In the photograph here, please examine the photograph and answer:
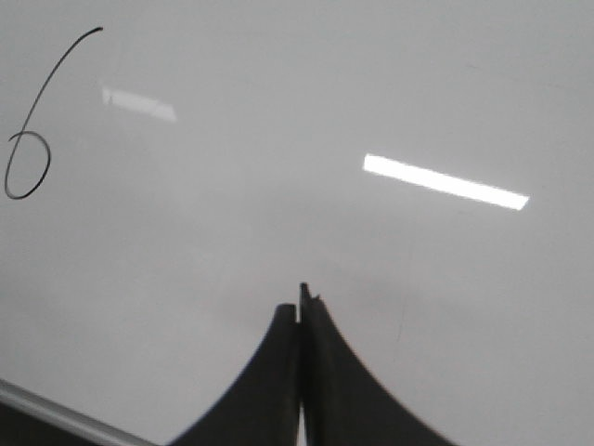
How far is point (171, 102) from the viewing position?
0.366 m

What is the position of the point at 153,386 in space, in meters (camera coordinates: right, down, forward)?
(-0.114, 0.141, 0.375)

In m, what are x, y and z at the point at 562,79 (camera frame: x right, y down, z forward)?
(0.178, -0.088, 0.306)

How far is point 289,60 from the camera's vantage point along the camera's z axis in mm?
344

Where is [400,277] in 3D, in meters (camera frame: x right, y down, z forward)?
(0.077, 0.047, 0.332)

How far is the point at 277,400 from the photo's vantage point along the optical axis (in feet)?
0.237

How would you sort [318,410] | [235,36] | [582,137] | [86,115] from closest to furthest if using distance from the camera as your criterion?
[318,410] → [582,137] → [235,36] → [86,115]

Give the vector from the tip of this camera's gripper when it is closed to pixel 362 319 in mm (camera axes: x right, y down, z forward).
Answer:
(47, 47, 221)

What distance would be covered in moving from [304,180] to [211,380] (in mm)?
174

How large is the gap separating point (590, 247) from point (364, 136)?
16.8 cm

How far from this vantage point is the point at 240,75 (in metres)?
0.352

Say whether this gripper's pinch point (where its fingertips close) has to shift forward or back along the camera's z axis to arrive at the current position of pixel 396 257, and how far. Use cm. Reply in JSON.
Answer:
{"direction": "forward", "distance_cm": 21.5}

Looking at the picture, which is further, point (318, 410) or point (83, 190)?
point (83, 190)

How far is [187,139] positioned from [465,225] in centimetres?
21.9

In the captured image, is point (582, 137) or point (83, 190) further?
point (83, 190)

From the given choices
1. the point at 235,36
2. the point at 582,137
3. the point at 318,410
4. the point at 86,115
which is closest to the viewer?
the point at 318,410

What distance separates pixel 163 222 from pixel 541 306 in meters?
0.284

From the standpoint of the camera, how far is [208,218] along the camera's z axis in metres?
0.361

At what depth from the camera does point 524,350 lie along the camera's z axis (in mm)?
316

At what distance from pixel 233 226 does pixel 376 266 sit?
114mm

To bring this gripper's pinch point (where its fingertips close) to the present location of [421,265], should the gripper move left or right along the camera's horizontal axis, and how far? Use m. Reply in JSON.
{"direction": "right", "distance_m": 0.089}

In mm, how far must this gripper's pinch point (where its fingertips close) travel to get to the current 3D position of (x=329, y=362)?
34

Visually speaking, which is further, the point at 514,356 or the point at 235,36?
the point at 235,36

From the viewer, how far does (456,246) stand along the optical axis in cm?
32.3

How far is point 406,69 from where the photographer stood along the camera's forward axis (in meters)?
0.326

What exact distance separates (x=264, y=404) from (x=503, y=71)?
31.0cm

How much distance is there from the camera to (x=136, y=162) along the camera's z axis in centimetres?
37.3
